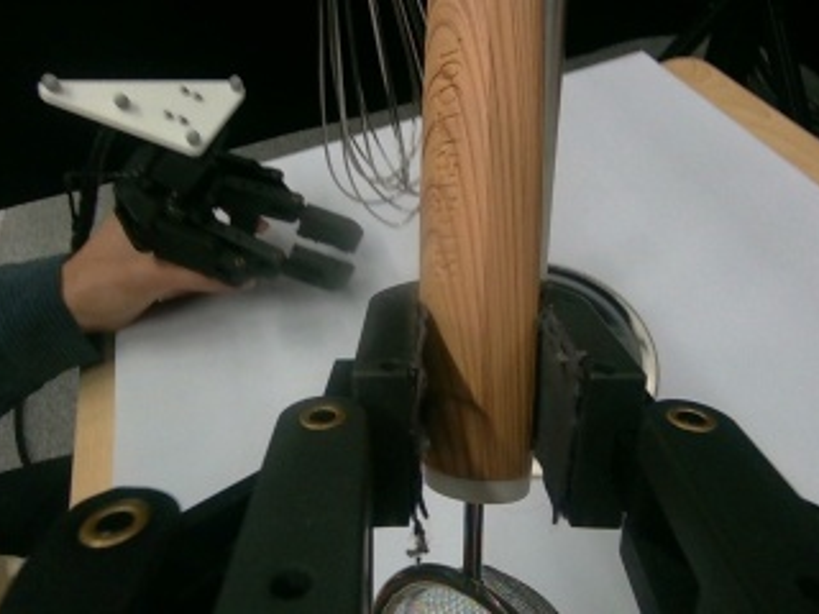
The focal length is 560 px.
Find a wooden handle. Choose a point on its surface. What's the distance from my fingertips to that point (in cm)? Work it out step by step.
Where the fingertips would meet: at (462, 338), depth ≈ 11.2 cm
Wooden handle: at (482, 172), depth ≈ 9.2 cm
Forward = object depth − fingertip depth = 9.2 − 11.2 = -2.0 cm
Right of the fingertips ≈ 0.2 cm
Down from the fingertips ≈ -2.9 cm
Distance = √(forward² + right² + down²) = √((-2.0)² + 0.2² + (-2.9)²) = 3.5 cm
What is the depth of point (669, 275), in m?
0.355
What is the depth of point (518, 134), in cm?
9.3
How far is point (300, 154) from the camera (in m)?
0.483
